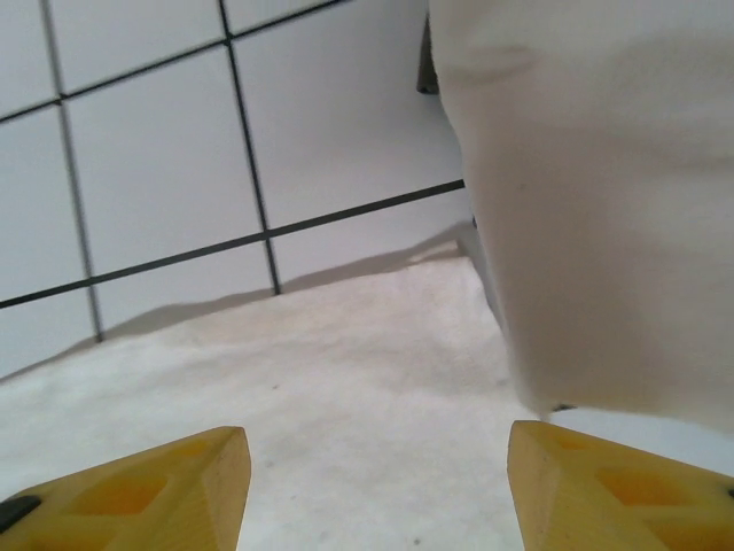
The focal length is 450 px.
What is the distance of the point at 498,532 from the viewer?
0.617 ft

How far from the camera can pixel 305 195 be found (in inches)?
8.28

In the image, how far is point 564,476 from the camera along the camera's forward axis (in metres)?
0.067

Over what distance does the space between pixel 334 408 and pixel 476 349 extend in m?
0.068

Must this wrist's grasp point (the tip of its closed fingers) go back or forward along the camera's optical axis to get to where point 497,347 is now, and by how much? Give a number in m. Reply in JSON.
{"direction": "forward", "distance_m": 0.098}

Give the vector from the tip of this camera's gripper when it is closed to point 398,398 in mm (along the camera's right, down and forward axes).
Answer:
(12, 17, 105)

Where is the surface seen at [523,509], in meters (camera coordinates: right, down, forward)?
(0.030, 0.044, 0.086)

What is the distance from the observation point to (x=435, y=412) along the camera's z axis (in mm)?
195

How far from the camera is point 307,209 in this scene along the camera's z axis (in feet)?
0.688

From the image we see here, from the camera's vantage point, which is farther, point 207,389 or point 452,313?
point 207,389

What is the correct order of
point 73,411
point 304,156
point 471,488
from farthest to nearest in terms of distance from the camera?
point 73,411, point 304,156, point 471,488

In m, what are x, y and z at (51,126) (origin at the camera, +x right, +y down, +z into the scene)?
(-0.169, -0.082, 0.240)

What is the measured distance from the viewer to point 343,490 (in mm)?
202

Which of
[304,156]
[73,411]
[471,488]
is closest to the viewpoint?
[471,488]

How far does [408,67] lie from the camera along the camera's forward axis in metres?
0.202

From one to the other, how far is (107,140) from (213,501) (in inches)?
8.67

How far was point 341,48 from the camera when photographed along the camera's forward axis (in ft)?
0.686

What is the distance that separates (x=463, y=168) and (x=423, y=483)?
0.135m

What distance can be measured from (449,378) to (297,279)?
0.081 meters

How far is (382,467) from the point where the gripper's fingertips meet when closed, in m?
0.116

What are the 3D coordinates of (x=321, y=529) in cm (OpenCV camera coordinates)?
(-2.0, 11.2, 20.3)

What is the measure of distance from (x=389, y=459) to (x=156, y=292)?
0.138m

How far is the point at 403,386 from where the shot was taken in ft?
0.650

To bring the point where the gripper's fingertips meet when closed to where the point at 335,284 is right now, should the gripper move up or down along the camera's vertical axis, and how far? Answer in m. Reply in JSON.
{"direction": "up", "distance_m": 0.033}

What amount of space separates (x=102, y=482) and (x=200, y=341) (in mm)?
154

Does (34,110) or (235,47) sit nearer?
(235,47)
